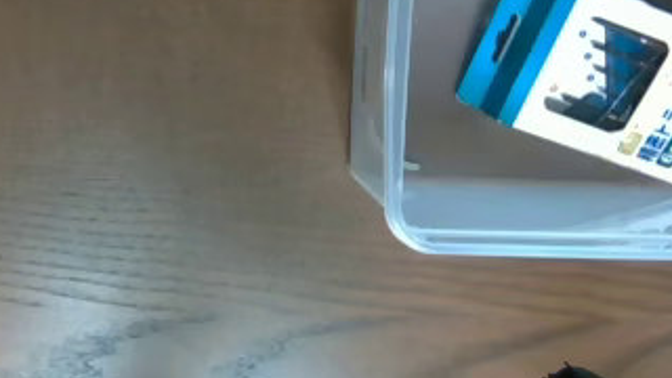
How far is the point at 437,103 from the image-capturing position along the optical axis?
376mm

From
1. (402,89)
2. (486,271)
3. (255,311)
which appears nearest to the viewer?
(402,89)

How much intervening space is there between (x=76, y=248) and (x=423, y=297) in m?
0.190

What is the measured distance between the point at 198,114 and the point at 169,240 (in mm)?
68

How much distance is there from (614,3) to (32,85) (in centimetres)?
28.1

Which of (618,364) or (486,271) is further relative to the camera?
(618,364)

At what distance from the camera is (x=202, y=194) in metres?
0.352

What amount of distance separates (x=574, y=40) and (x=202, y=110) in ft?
0.596

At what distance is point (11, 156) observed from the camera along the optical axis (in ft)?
1.060

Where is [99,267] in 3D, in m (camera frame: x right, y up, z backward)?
(-0.124, -0.042, -0.345)

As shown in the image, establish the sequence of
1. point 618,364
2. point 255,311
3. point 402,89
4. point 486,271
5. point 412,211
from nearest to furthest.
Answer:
point 402,89, point 412,211, point 255,311, point 486,271, point 618,364

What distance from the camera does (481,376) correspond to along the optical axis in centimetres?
41.2

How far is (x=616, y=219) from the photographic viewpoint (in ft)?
1.250

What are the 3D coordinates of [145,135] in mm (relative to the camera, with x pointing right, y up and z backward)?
(-97, 27, -339)

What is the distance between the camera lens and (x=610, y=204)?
399 millimetres

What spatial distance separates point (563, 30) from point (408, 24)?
115mm

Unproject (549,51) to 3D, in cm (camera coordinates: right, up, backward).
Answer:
(9.9, 6.6, -34.6)

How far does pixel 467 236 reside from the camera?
0.297m

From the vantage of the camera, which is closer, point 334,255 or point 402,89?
point 402,89

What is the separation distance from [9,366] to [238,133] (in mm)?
174

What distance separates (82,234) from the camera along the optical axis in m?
0.339

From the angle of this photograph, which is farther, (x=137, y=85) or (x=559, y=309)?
(x=559, y=309)

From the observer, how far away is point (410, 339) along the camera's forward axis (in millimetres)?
396
